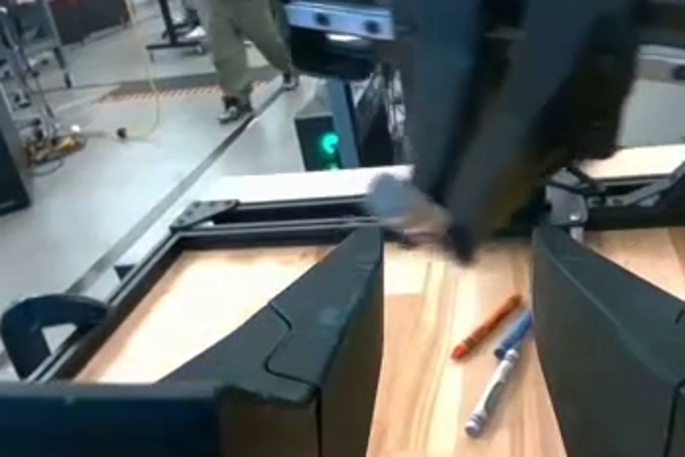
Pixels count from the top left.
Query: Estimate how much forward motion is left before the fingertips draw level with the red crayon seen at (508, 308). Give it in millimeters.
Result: Roughly 347 millimeters
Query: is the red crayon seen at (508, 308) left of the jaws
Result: No
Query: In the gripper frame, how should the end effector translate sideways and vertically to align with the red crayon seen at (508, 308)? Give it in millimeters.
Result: Right by 72 millimeters, then down by 243 millimeters
